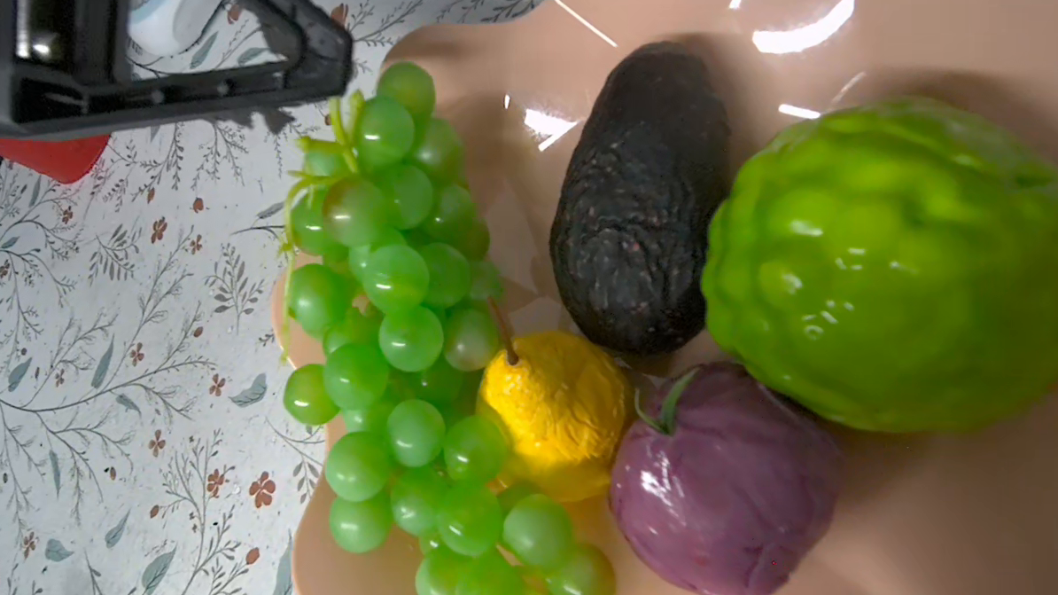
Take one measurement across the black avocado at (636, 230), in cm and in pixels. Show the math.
True size ≈ 9.0 cm
Endpoints: (612, 351), (674, 43)
Size in pixels = sqrt((674 - 612)^2 + (351 - 43)^2) = 314 px
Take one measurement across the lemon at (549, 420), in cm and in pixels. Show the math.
True size ≈ 4.4 cm
Endpoints: (528, 482), (579, 336)
Size in pixels = sqrt((579 - 528)^2 + (482 - 336)^2) = 155 px
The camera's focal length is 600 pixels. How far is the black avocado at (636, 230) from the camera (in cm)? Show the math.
Depth = focal length * true size / size in pixels = 600 * 9.0 / 314 = 17.2 cm
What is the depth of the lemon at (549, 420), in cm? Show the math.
Depth = focal length * true size / size in pixels = 600 * 4.4 / 155 = 17.0 cm
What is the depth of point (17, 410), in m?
0.44
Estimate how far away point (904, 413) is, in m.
0.12
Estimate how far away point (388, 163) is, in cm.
17.2
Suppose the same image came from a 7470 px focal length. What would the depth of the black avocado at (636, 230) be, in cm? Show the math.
Depth = focal length * true size / size in pixels = 7470 * 9.0 / 314 = 214.1 cm
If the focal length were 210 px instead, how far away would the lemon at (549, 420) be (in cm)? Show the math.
Depth = focal length * true size / size in pixels = 210 * 4.4 / 155 = 6.0 cm
